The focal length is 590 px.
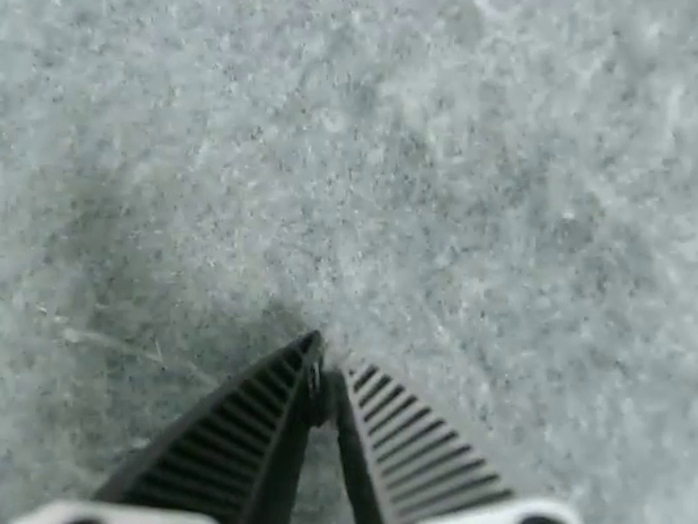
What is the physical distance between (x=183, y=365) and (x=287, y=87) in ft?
0.247

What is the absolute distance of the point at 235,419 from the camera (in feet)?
0.343

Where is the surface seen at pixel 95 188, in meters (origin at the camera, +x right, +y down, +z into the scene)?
(-0.070, -0.020, 0.163)

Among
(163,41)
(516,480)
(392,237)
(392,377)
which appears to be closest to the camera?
(516,480)

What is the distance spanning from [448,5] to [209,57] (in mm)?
63

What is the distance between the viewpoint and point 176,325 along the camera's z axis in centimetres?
15.2

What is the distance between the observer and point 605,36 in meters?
0.128

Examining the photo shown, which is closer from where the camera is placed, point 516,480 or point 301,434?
point 516,480

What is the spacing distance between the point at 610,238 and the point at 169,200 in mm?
107

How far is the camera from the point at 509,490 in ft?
0.277

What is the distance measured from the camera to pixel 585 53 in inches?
5.09

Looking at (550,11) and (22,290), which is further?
(22,290)

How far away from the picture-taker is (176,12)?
16.0 cm

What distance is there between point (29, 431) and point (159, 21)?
117mm

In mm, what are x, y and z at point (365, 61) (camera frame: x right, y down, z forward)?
(4, -49, 144)

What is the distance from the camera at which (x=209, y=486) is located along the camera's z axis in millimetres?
89

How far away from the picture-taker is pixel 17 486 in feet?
0.530

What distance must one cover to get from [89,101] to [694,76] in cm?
15.1

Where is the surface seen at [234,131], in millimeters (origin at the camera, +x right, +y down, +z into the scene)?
(-30, -33, 152)

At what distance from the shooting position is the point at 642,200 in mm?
123

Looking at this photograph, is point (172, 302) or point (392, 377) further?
point (172, 302)

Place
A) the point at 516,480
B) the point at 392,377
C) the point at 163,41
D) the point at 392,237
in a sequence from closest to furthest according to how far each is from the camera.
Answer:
the point at 516,480 → the point at 392,377 → the point at 392,237 → the point at 163,41

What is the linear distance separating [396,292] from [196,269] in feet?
0.173
